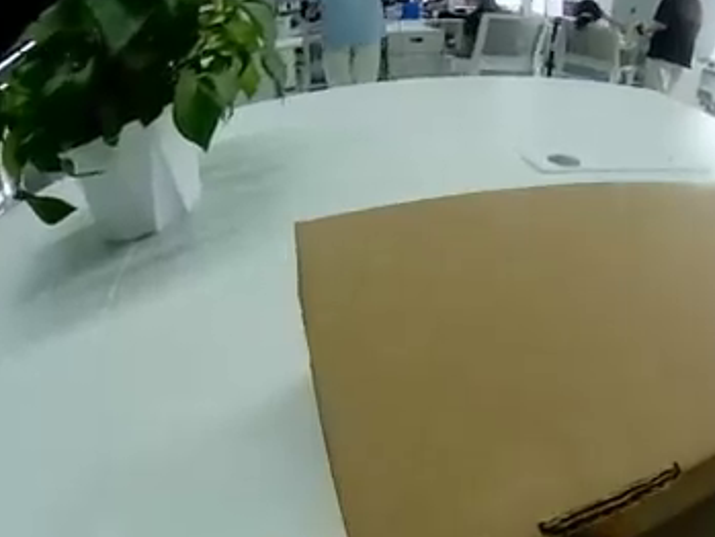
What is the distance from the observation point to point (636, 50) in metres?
2.512

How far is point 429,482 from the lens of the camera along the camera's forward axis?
8.5 centimetres

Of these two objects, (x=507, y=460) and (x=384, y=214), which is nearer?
(x=507, y=460)

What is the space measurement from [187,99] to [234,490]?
0.294 m

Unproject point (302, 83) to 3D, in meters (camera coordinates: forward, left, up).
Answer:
(2.858, 0.459, 1.305)

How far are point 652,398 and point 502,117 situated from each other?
623 millimetres

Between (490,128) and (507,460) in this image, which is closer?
(507,460)

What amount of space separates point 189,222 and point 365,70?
239.9cm

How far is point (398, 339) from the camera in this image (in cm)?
12.2

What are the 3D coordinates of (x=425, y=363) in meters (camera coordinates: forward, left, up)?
(0.113, -0.018, -0.026)

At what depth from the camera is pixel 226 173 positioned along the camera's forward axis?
555 mm

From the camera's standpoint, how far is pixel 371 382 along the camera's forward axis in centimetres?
11.1

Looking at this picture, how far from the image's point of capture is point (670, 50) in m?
2.304

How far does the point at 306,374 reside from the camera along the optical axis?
0.804 feet

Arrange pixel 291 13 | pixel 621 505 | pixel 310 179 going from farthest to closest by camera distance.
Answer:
1. pixel 291 13
2. pixel 310 179
3. pixel 621 505

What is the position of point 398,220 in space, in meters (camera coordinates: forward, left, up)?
(0.175, -0.016, 0.019)

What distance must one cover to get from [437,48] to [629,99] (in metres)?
2.140

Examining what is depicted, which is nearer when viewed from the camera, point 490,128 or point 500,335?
point 500,335

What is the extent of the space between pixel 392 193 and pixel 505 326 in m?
0.318

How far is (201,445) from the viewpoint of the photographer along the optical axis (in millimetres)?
215

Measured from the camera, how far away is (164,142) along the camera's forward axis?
0.405 metres

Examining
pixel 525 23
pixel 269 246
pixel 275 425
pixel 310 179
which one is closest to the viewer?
pixel 275 425

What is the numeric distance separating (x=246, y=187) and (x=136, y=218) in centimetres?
13.4
